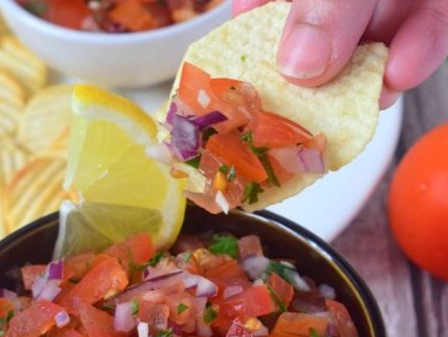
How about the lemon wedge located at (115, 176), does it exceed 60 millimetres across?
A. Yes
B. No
B.
